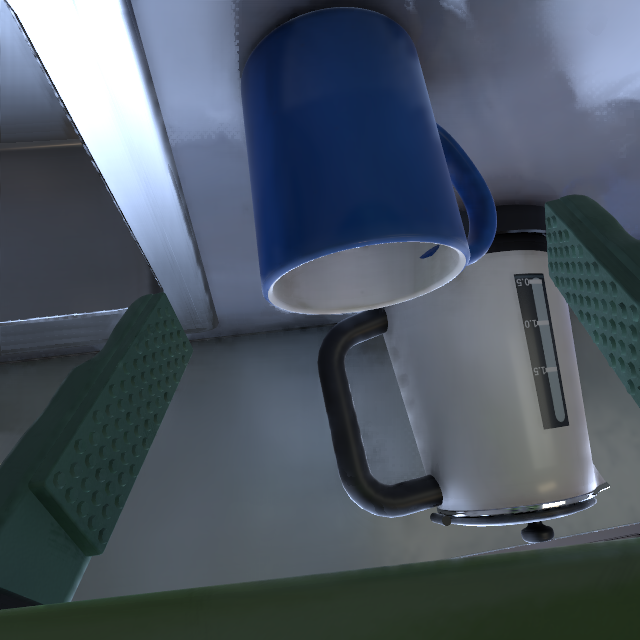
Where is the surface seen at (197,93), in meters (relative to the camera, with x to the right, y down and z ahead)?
(-0.053, -0.097, 0.223)

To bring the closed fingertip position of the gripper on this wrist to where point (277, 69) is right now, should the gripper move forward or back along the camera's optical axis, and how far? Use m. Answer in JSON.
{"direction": "forward", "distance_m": 0.042}

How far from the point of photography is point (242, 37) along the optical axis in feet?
0.649

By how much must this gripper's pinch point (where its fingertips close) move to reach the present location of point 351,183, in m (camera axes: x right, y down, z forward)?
(0.002, -0.034, 0.021)

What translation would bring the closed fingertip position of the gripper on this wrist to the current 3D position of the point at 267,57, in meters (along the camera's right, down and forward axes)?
(-0.028, -0.087, 0.047)

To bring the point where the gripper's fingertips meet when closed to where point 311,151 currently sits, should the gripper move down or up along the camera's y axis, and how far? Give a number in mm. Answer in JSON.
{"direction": "up", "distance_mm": 46}

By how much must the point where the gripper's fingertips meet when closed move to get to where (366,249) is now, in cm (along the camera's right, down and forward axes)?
(1.3, -2.3, 9.5)

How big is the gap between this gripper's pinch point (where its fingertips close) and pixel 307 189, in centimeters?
4.4

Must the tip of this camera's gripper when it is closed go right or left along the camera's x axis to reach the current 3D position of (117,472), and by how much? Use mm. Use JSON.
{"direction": "left", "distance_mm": 52}

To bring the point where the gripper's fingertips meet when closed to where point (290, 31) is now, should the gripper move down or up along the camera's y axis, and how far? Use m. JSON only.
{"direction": "up", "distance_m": 0.094}

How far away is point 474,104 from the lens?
25.9 centimetres

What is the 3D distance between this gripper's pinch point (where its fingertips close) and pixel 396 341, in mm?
278

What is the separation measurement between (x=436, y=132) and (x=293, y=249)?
0.074 metres

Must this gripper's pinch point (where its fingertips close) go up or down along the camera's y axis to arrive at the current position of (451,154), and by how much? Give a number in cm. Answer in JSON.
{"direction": "up", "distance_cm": 6.6}

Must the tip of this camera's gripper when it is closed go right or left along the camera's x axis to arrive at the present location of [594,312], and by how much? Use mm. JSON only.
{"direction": "right", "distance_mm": 50}

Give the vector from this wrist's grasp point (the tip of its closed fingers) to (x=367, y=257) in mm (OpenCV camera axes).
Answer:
(13, -19, 94)

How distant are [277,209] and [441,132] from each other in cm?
10.2

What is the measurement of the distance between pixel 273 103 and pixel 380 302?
0.095m

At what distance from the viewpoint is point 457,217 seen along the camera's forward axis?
0.598ft

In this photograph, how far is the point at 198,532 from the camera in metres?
0.559
